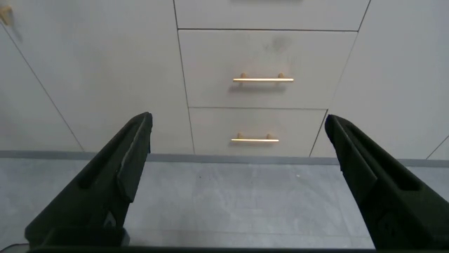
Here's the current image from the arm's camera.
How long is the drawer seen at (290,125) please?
38.0 centimetres, roughly.
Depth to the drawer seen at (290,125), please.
Somewhere near 67.9 centimetres.
